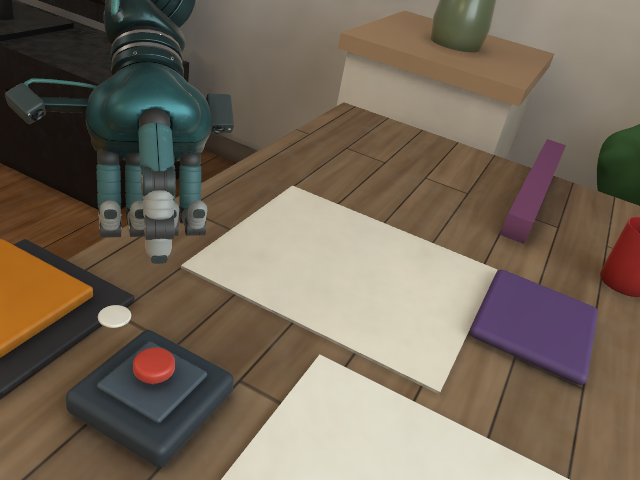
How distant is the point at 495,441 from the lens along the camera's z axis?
58.7cm

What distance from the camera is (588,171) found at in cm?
199.1

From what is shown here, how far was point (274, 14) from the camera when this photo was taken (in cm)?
227.0

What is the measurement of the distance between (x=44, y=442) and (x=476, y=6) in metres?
1.41

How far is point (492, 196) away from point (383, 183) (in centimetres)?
20.1

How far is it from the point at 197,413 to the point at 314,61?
6.393 feet

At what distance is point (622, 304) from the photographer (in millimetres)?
834

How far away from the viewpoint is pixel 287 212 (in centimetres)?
87.4

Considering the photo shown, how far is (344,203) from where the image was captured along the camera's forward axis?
93.5 cm

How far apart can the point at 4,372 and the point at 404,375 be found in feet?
1.29

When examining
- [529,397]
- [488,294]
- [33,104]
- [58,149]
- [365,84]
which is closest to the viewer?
[33,104]

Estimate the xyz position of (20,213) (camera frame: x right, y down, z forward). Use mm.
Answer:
(-1036, -92, 2047)

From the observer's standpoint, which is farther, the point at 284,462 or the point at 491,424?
the point at 491,424

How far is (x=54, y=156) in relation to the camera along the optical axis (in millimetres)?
2132

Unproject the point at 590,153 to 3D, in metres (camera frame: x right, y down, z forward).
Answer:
(0.898, -0.287, 1.964)

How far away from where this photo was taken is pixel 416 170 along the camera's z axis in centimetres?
108.6

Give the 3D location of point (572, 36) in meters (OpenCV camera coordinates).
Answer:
(0.786, -0.634, 1.842)

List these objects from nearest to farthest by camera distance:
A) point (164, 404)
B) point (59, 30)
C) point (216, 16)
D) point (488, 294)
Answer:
point (164, 404) < point (488, 294) < point (59, 30) < point (216, 16)

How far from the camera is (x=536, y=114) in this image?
199.0 cm

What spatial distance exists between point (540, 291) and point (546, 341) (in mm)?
105

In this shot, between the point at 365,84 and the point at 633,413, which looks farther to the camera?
the point at 365,84

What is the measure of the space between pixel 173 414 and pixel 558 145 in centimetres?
99.3

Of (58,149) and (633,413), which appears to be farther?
(58,149)
